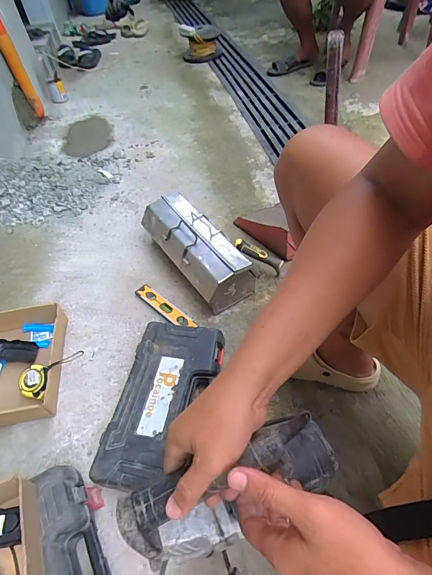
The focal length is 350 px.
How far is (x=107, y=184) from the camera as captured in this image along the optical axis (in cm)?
130.1

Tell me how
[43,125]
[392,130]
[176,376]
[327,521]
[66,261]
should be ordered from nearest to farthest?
[327,521]
[392,130]
[176,376]
[66,261]
[43,125]

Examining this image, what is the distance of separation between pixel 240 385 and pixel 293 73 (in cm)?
186.2

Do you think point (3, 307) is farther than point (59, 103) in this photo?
No

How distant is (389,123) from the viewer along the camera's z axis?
0.281 meters

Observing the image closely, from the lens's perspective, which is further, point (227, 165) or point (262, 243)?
point (227, 165)

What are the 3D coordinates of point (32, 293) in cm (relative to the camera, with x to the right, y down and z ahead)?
(-52.1, 1.7, 98.9)

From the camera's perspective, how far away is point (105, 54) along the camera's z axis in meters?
2.196

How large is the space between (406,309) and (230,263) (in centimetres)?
45.2

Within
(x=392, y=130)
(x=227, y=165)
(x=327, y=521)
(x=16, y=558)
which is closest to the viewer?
(x=327, y=521)

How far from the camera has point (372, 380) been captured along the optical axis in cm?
72.7

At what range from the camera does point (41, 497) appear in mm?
570

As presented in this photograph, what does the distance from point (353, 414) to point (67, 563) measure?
574 millimetres

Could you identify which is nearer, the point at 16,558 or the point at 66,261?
the point at 16,558

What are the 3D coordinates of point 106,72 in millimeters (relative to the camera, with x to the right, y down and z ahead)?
(-628, -1235, 1996)

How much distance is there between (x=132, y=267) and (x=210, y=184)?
0.463 meters

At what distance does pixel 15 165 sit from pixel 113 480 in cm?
115.0

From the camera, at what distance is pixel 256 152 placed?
4.552ft

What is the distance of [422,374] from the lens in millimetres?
438

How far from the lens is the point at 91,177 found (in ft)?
4.270

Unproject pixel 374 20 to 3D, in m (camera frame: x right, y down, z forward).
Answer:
(0.644, -1.089, 1.417)

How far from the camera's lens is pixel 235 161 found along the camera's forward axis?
4.452 feet

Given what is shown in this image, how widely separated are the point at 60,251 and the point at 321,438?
0.965m
